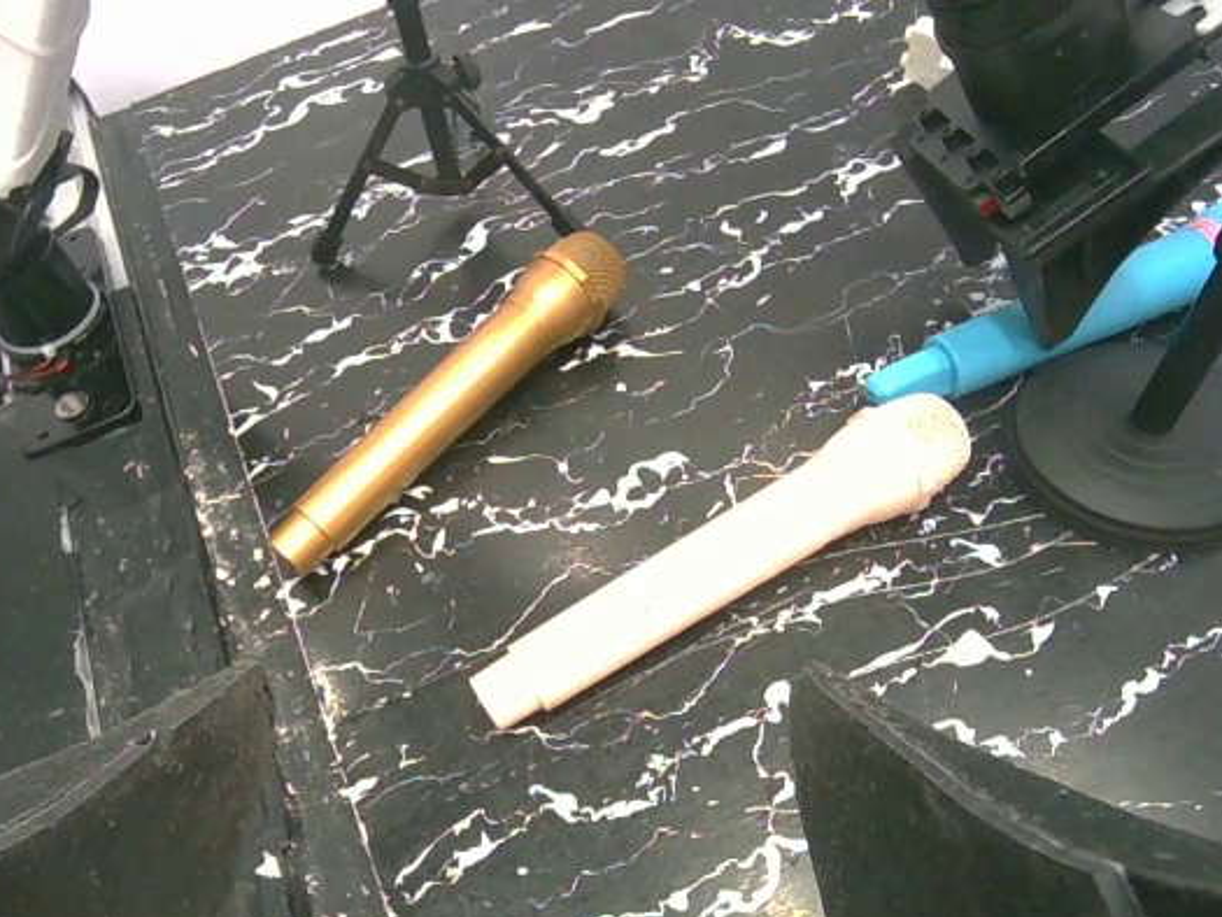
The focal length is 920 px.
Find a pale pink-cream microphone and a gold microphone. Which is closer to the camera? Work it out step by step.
Pale pink-cream microphone: pixel (901, 448), depth ≈ 37.5 cm
Gold microphone: pixel (571, 285), depth ≈ 46.4 cm
Depths: 37.5 < 46.4
Closer to the camera: pale pink-cream microphone
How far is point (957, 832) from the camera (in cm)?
9.0
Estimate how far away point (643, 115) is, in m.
0.599
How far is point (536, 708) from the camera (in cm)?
37.0
